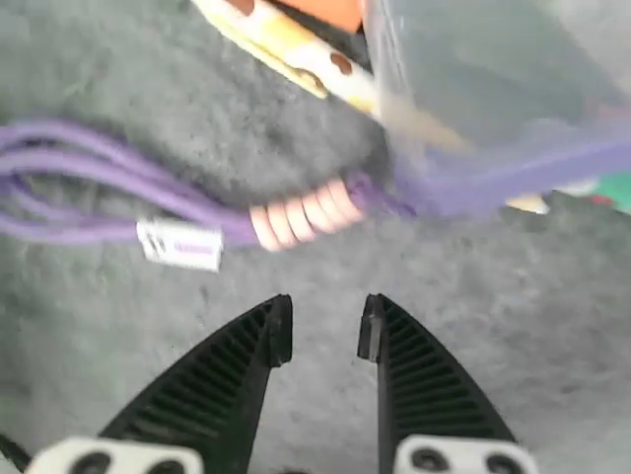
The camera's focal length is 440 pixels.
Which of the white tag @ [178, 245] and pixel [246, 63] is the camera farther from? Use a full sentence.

Of the pair the white tag @ [178, 245] and pixel [246, 63], the one farther out is the white tag @ [178, 245].

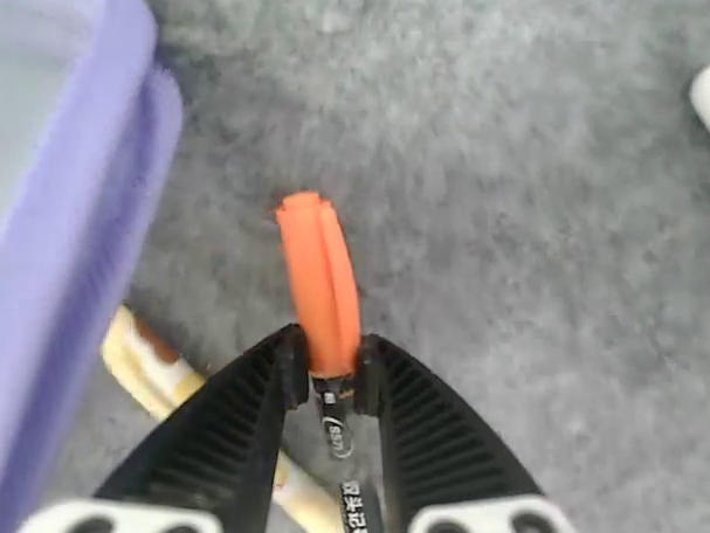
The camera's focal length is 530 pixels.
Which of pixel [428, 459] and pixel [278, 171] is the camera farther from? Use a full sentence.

Of the pair pixel [428, 459] and pixel [278, 171], the one farther out is pixel [278, 171].

